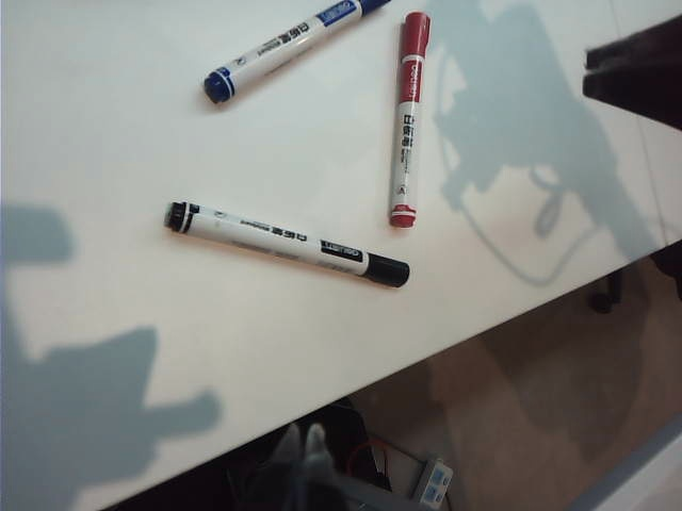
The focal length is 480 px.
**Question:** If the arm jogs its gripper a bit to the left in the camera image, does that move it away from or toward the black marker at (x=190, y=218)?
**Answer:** toward

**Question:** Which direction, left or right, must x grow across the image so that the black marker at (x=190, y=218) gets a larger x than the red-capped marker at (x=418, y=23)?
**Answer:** left

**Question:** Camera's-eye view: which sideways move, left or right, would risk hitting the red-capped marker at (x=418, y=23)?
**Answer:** right

